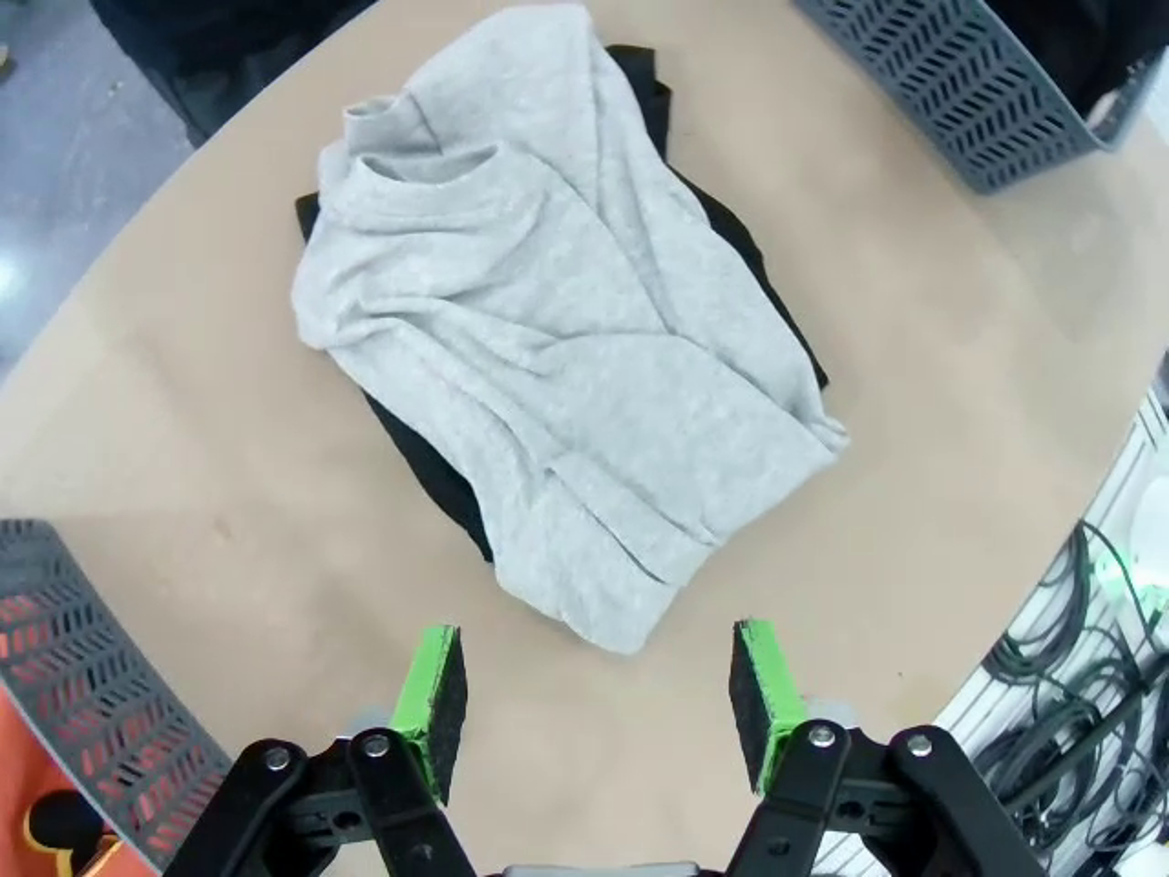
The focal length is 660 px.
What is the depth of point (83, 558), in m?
0.322
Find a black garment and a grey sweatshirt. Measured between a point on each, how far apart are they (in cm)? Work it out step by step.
Black garment: pixel (422, 464), depth ~ 31.8 cm
Grey sweatshirt: pixel (567, 366), depth ~ 30.5 cm
Gap in the image plane ~ 8.5 cm
Depth gap = 31.8 - 30.5 = 1.3 cm
Total distance = sqrt(gap in the image plane**2 + depth gap**2) = sqrt(8.5**2 + 1.3**2) = 8.6 cm
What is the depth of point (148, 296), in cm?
33.0
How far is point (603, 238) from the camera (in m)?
0.304
